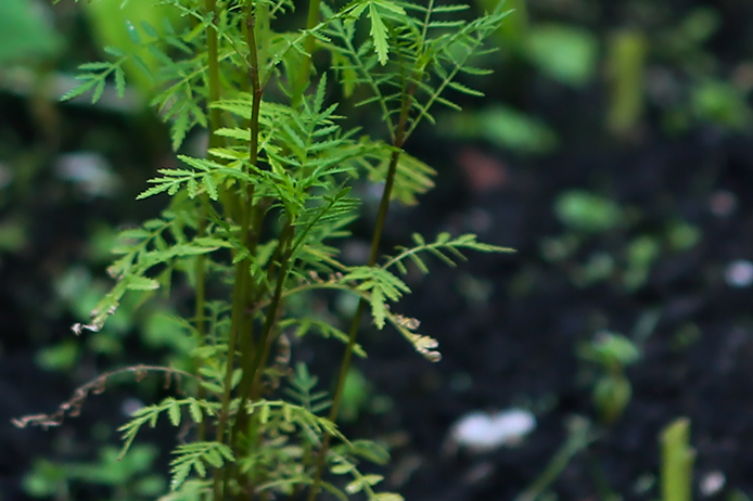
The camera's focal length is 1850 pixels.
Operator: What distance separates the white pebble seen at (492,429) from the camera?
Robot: 61.4 centimeters
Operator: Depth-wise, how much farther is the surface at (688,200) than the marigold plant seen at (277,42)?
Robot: 31.9 centimeters
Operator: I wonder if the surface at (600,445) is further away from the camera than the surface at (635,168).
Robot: No
